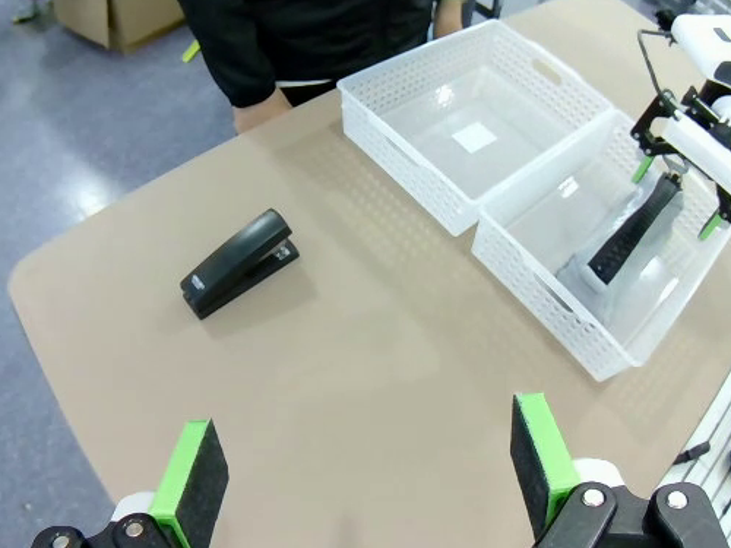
Let me know the length of the black stapler at (259,250). [centimeters] Answer in JSON. Answer: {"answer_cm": 11.5}
Which sits further from the lens, the basket at (458,111) or the black stapler at (259,250)? Answer in JSON. Answer: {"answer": "basket"}
Please determine how far apart the black stapler at (259,250) and the basket at (458,111) are. [centimeters] Answer in JSON. Answer: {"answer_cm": 35.0}
